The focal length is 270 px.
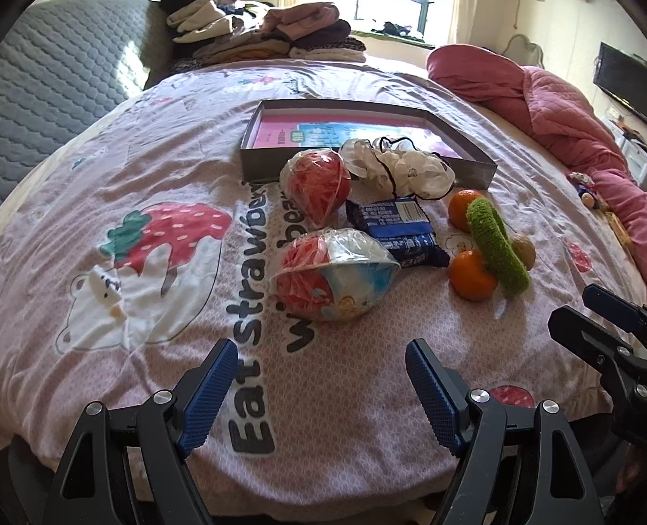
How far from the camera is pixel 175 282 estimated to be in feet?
0.535

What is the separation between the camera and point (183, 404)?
0.219 feet

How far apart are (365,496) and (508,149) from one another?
58.3 centimetres

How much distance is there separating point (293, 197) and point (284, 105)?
29.5 cm

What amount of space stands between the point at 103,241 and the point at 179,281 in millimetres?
101

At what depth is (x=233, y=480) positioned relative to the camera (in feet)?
0.317

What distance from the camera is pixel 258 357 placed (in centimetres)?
13.9

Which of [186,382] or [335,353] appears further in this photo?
[335,353]

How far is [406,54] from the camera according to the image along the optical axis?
2.174 metres

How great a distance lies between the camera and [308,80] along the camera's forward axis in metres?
0.588

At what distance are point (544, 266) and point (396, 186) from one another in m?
0.181

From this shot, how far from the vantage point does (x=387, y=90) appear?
579 mm

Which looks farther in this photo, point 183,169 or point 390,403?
point 183,169

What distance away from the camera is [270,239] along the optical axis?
195 millimetres

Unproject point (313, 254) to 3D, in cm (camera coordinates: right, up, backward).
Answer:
(-0.5, 0.4, -13.5)

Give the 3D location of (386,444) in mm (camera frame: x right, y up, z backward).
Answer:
(33, -96, -114)

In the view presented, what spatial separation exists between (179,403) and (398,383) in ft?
0.365

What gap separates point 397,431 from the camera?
11.8 cm

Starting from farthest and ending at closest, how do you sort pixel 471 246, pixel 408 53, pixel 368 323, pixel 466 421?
pixel 408 53 > pixel 471 246 > pixel 368 323 > pixel 466 421

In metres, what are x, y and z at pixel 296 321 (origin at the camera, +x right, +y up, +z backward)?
(-0.016, -0.035, -0.156)

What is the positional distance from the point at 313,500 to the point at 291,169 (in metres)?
0.218

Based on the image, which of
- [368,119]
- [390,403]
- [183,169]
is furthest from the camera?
[368,119]

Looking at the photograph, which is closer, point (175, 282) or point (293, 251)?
point (293, 251)
